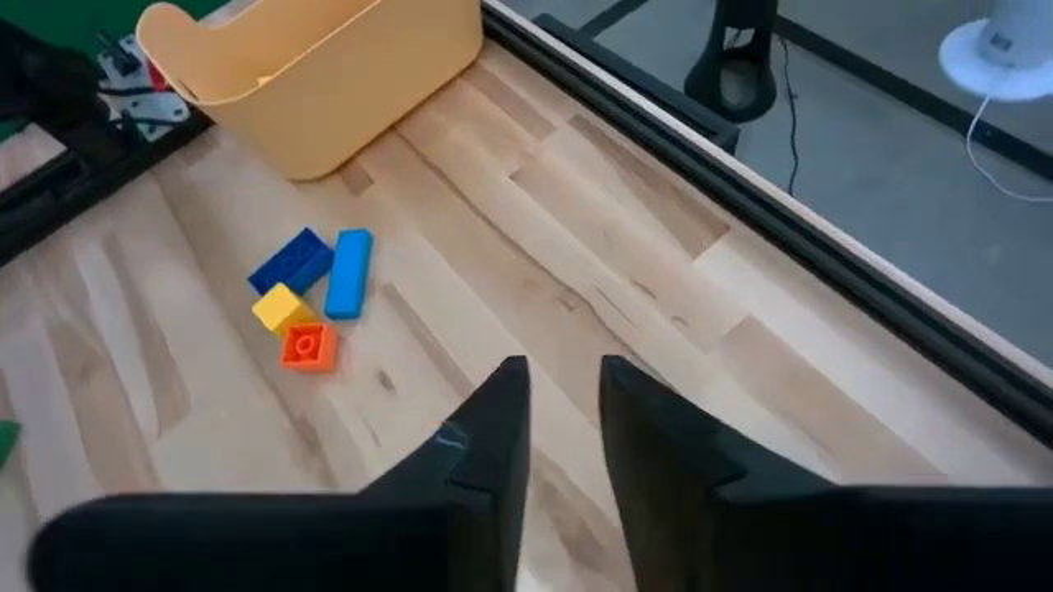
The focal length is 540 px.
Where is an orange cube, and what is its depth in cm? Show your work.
Pixel: (308, 351)
Endpoints: (283, 346), (336, 346)
Size in pixels = 336 - 283 = 53 px
Actual size: about 3.9 cm
Depth = focal length * actual size / size in pixels = 540 * 3.9 / 53 = 39.7 cm
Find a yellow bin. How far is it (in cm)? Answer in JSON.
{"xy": [305, 74], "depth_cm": 39.8}
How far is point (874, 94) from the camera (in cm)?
145.4
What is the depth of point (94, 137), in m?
0.502
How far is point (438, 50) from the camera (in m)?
0.477
